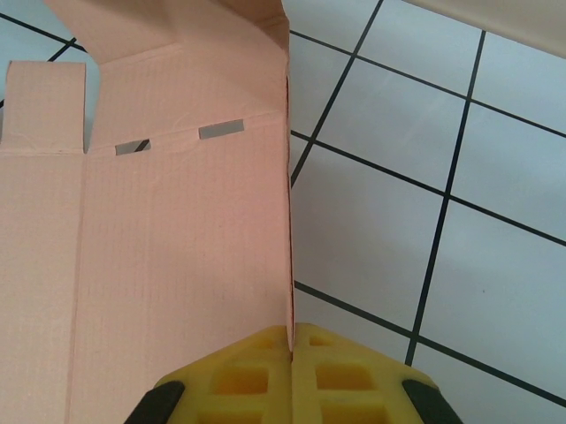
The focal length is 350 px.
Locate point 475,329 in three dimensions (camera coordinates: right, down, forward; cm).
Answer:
(11.0, 6.5, 19.8)

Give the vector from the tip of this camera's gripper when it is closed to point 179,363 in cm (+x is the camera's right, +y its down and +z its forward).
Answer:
(-3.8, 1.8, 3.0)

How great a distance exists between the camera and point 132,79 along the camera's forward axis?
15.7 cm

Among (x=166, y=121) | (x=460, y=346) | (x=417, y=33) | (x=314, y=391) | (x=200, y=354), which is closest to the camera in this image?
(x=314, y=391)

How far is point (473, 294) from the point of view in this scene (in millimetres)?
208

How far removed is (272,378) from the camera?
0.214 ft

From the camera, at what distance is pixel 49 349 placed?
0.460ft

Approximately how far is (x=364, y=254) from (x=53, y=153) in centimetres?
17.2

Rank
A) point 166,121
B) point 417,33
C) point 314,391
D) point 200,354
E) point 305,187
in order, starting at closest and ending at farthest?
point 314,391 < point 200,354 < point 166,121 < point 305,187 < point 417,33

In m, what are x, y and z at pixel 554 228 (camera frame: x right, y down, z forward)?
(0.185, 0.009, 0.235)

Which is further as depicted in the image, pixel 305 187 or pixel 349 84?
pixel 349 84

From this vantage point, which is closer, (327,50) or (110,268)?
(110,268)

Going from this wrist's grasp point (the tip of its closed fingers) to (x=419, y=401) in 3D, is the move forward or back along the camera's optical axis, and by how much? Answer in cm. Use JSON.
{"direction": "back", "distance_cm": 3.6}

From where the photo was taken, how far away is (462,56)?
1.000 feet

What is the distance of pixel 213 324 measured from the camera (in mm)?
121

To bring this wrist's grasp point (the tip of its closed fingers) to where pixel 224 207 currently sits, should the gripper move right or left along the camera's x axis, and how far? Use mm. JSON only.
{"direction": "left", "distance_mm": 23}

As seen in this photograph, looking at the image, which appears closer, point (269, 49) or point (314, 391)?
point (314, 391)

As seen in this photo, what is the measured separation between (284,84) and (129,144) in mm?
72

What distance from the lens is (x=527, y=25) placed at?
12.87 inches

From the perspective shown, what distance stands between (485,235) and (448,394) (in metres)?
0.103

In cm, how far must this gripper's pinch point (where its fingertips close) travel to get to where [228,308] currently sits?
3.4

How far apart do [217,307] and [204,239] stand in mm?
25

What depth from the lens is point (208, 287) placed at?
12.4 centimetres

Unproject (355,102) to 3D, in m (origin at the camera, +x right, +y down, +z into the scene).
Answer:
(0.055, -0.087, 0.267)

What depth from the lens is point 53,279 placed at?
0.477 ft

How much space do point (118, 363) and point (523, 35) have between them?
1.369 ft
